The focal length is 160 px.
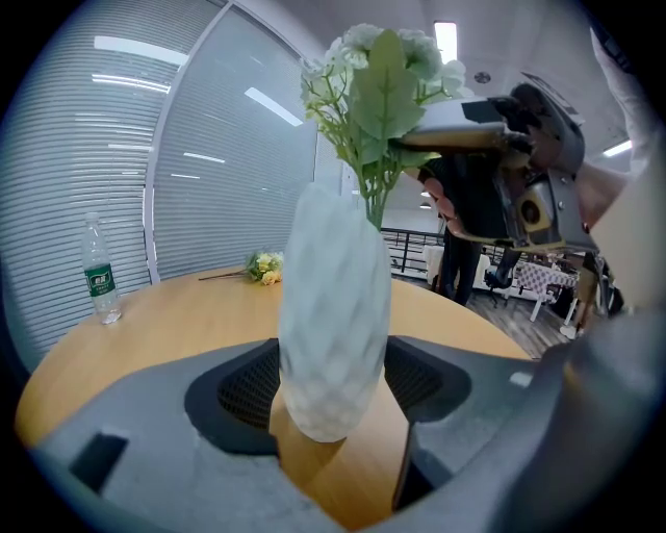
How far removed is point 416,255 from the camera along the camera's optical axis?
3.254 metres

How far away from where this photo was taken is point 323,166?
4.278ft

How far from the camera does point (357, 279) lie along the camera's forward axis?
70 mm

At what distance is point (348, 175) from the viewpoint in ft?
5.856

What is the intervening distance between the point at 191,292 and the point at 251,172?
70.4cm

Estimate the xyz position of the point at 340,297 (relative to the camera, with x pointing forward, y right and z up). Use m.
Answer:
(0.068, 0.003, -0.015)

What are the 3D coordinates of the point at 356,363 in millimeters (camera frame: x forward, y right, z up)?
(72, 12, -52)

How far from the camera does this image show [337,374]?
0.234ft

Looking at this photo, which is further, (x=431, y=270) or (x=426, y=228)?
(x=426, y=228)

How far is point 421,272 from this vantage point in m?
3.185

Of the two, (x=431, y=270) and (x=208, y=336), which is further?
(x=431, y=270)

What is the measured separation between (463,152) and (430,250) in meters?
2.398

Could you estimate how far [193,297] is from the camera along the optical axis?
341 millimetres

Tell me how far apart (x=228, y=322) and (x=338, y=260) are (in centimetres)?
32.1

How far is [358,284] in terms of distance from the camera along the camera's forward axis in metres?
0.070

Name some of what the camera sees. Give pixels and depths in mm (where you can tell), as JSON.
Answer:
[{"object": "vase", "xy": [333, 311], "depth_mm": 68}, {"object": "person", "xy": [459, 262]}]

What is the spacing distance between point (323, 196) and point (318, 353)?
74 mm

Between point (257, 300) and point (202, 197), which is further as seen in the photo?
point (202, 197)
